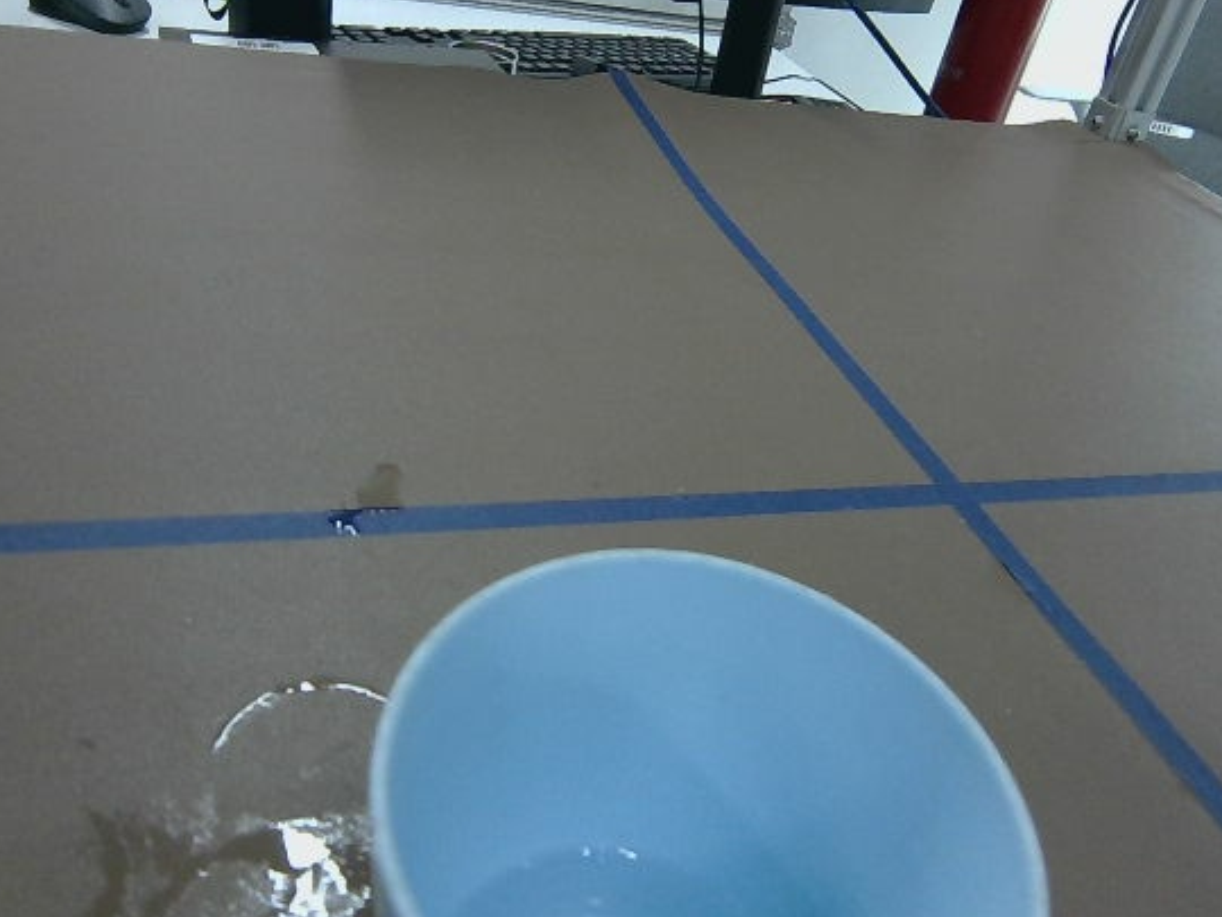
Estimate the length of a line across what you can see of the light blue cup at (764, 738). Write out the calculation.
Real size ≈ 7.5 cm
Edges: (376, 738), (985, 738)
Apparent size = 985 - 376 = 609 px
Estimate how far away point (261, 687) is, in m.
0.22
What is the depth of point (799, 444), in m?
0.34
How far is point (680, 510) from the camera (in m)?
0.30
